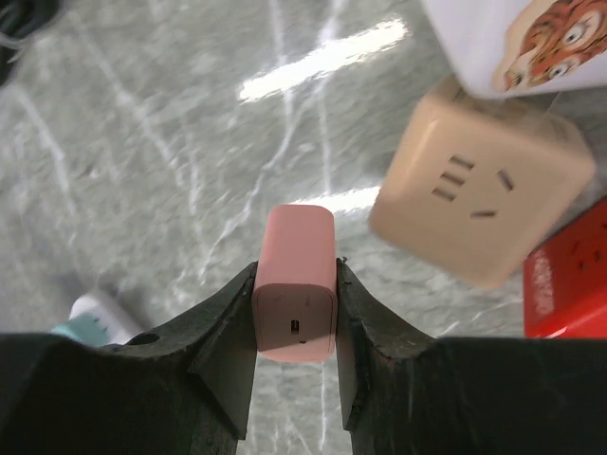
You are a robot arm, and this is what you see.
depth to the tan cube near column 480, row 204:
12.2 cm.
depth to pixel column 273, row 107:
20.4 cm.
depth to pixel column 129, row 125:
26.0 cm.
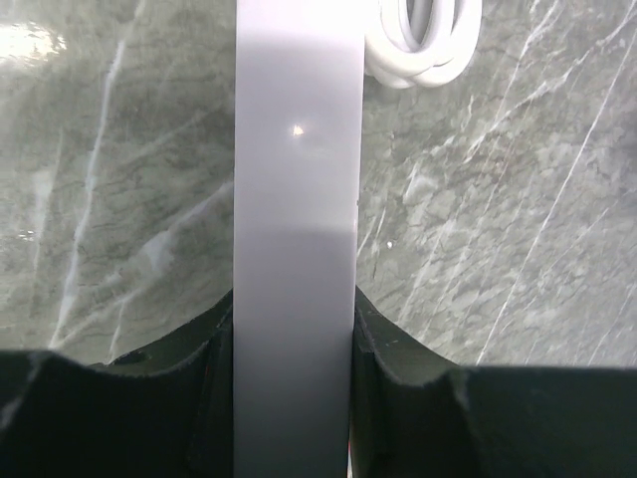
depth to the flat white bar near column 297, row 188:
9.3 cm.
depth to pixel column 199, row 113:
14.6 cm.
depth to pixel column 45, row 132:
12.4 cm.
